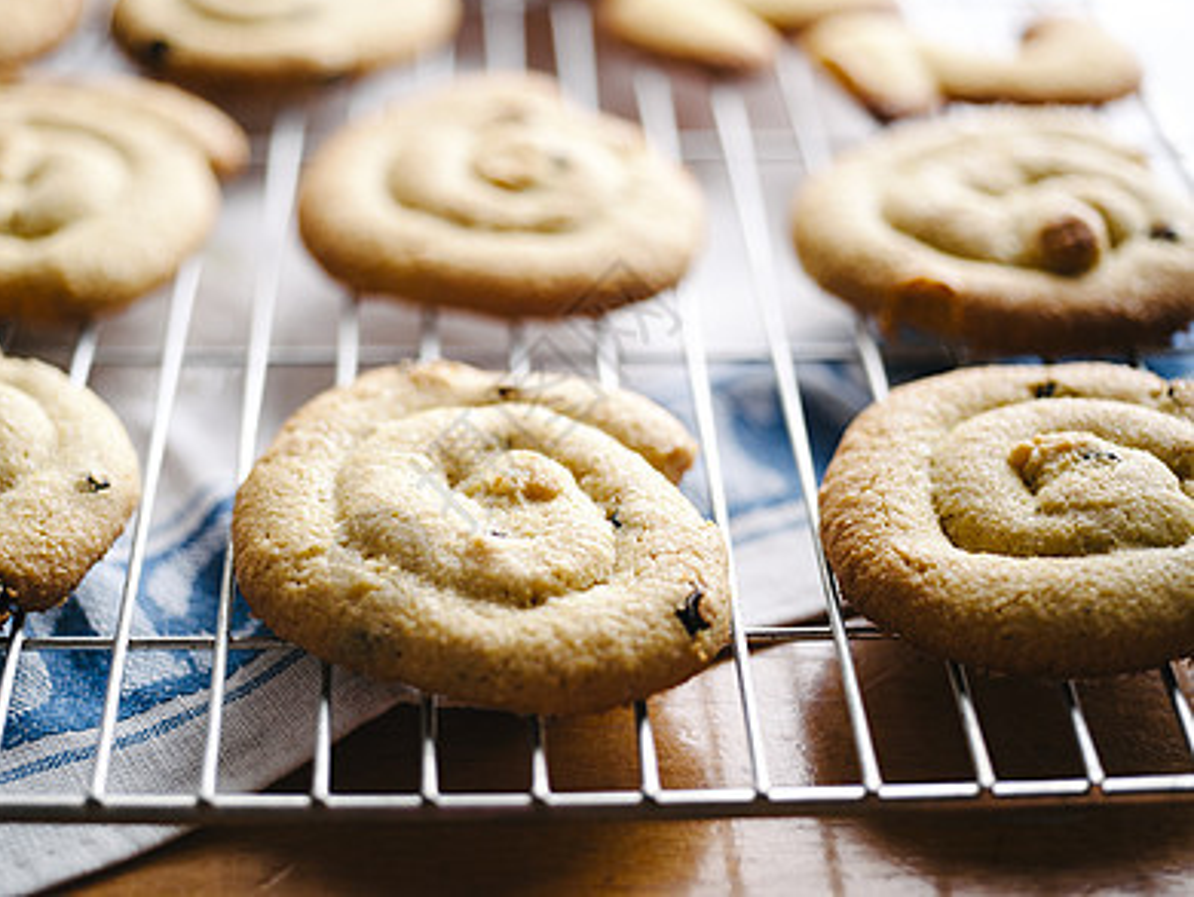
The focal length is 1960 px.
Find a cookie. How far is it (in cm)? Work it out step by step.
Position in the image: (485, 540)
Endpoints: (240, 497), (724, 583)
Apparent span = √((724 - 240)² + (583 - 497)²) = 492 px
Real span ≈ 7.7 cm
Distance = focal length · real span / apparent span = 1960 · 7.7 / 492 = 30.7 cm
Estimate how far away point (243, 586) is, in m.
0.308
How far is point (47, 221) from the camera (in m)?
0.381
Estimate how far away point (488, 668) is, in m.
0.290
